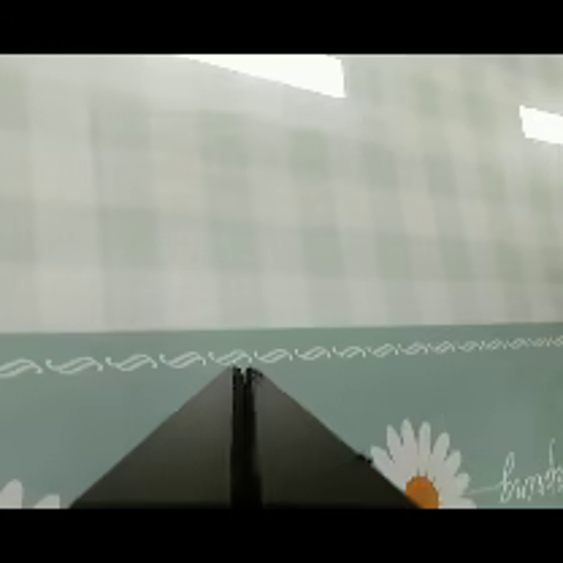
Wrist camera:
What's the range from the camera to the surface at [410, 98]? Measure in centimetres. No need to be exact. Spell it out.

sixty centimetres

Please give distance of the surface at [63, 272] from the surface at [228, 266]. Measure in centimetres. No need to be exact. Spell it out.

eleven centimetres

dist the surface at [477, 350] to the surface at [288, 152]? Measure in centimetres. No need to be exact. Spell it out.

twenty-four centimetres

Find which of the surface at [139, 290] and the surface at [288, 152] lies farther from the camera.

the surface at [288, 152]

